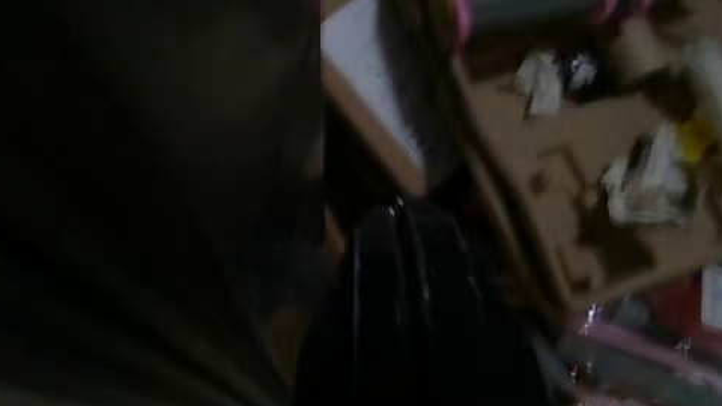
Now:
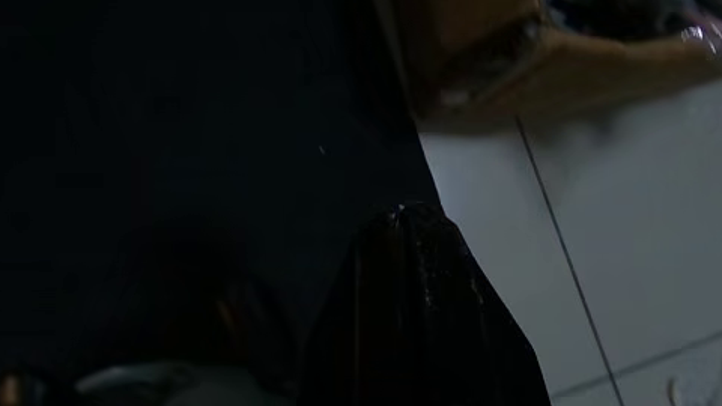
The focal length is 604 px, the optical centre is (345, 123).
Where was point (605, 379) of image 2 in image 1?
out of view
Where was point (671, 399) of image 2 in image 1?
out of view
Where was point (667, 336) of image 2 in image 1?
out of view
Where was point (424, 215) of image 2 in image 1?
on the gripper
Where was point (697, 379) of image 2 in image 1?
out of view
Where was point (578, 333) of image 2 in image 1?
out of view
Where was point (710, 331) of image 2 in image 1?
out of view
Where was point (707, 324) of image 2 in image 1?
out of view
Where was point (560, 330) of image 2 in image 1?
out of view
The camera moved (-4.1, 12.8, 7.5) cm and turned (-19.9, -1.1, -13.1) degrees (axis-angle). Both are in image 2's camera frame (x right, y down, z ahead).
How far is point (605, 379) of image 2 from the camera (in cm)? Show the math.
Same point in image 1: out of view, so can't triangulate
Estimated depth ≈ 65.7 cm
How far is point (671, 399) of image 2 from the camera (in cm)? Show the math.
Same point in image 1: out of view, so can't triangulate
Estimated depth ≈ 65.5 cm
